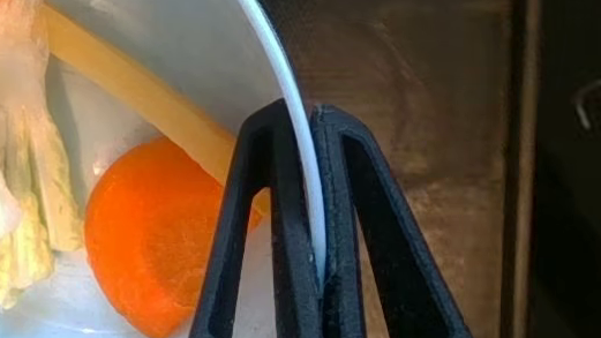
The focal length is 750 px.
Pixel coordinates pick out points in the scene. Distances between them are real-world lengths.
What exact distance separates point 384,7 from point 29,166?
109mm

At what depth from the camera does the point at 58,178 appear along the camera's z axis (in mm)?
156

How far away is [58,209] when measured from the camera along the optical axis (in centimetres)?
15.8

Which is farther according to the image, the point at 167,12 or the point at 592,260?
the point at 592,260

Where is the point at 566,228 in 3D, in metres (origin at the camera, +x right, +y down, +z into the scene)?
(0.082, 0.019, 0.236)

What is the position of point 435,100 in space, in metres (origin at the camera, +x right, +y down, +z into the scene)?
(0.039, -0.020, 0.221)

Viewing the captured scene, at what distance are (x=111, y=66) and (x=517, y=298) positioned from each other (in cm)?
15.9

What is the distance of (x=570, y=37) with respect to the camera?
0.705ft

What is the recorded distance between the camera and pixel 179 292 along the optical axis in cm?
15.6

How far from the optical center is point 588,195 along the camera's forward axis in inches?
9.12

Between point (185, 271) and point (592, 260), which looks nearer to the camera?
point (185, 271)

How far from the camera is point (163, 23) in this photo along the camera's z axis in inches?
5.77

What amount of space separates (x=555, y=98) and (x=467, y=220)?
45 millimetres

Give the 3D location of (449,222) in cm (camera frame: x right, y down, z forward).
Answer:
(4.6, 1.7, 23.5)

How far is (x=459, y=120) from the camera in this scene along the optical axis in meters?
0.223

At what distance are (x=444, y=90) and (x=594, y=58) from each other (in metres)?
0.043

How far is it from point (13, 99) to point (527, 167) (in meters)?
0.151

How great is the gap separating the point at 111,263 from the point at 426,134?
0.354ft

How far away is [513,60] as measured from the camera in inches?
8.55

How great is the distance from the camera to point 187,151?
144 mm
